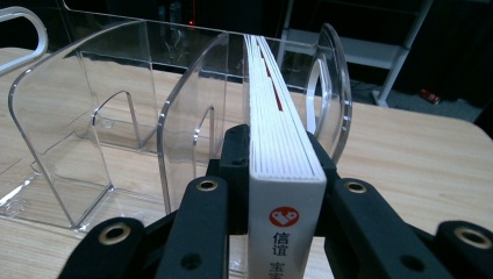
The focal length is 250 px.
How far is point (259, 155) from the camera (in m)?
0.072
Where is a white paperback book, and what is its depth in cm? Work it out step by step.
Position in the image: (288, 180)
Opposite edges: (249, 157), (316, 156)
Size in the image = sqrt((316 - 249)^2 + (157 - 156)^2) = 67 px
Actual size: about 1.9 cm
Distance from the camera = focal length * actual size / size in the image = 250 * 1.9 / 67 = 7.1 cm
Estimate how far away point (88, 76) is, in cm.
17.6
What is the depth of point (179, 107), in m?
0.134
